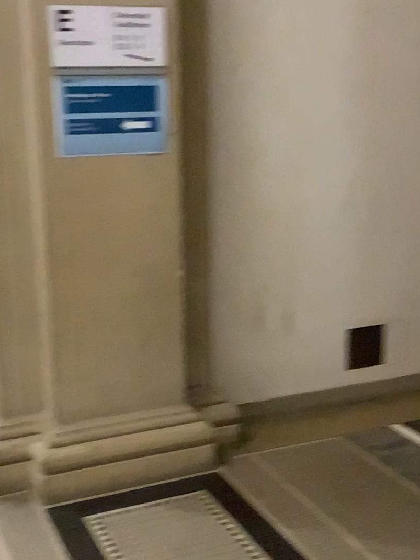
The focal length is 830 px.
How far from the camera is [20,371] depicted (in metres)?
3.26

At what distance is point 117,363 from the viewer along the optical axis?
3266mm

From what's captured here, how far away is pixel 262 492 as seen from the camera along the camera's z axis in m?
3.22

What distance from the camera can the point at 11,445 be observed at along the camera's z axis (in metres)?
3.25

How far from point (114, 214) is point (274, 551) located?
1337 millimetres

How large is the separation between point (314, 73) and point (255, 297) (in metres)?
1.02

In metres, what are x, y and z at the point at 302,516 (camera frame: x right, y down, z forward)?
(0.34, 0.86, 3.03)

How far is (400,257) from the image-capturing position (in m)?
4.08

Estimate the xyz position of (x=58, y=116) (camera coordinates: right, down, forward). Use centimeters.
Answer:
(-54, -58, 296)

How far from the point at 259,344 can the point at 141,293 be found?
81 centimetres

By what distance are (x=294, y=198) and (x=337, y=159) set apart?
0.92 ft

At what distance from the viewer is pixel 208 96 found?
11.4 ft

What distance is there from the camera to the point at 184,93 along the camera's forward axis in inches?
131

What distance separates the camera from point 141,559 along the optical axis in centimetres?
277

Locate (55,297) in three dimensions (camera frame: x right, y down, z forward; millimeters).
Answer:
(-579, 64, 3101)

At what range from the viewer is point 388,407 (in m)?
4.15
